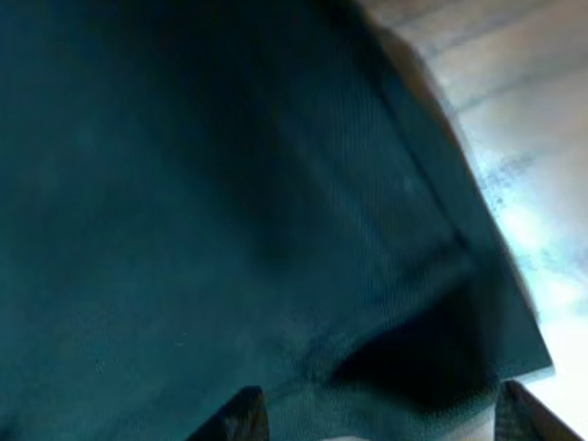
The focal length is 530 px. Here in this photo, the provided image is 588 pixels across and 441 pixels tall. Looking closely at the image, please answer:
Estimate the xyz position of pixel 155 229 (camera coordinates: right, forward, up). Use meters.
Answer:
(-0.034, 0.140, -0.002)

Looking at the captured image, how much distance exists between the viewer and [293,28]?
110 millimetres

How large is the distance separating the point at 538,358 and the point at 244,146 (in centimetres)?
11.0

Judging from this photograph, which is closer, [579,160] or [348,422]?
[579,160]

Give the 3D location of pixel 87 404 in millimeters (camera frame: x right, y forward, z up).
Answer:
(-65, 179, -59)

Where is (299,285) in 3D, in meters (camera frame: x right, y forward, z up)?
(0.002, 0.146, -0.018)

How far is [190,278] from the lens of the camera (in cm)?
14.9

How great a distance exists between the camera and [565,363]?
0.512ft

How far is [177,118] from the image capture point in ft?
0.405

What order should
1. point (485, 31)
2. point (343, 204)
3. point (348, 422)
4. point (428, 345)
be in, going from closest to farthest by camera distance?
1. point (485, 31)
2. point (343, 204)
3. point (428, 345)
4. point (348, 422)

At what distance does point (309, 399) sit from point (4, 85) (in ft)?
0.386

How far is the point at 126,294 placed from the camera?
0.153m

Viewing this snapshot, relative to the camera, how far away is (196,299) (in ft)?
0.500

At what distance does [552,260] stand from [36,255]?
136 millimetres

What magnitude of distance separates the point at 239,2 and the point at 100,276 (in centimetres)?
8.2

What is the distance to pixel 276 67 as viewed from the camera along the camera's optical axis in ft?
0.377

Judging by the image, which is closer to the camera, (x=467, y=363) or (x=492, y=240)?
(x=492, y=240)

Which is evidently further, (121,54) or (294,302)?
(294,302)

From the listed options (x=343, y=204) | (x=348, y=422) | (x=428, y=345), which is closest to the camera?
(x=343, y=204)

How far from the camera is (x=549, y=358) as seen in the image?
0.508 ft

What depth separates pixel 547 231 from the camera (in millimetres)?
130

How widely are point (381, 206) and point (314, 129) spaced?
0.026 metres

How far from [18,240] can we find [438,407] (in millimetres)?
130
